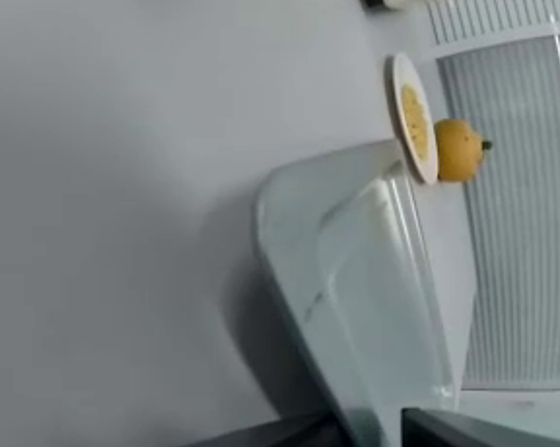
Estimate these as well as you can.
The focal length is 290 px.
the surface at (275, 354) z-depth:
106 millimeters
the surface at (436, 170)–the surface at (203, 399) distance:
344 millimeters
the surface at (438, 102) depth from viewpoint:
498 millimeters
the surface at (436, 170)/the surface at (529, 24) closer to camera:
the surface at (436, 170)
